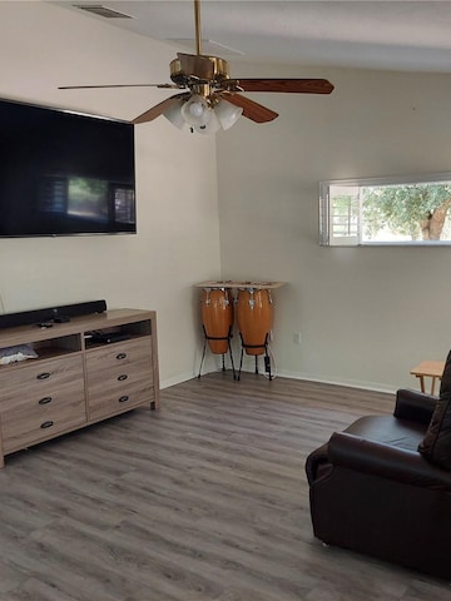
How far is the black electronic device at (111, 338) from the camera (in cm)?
436.3
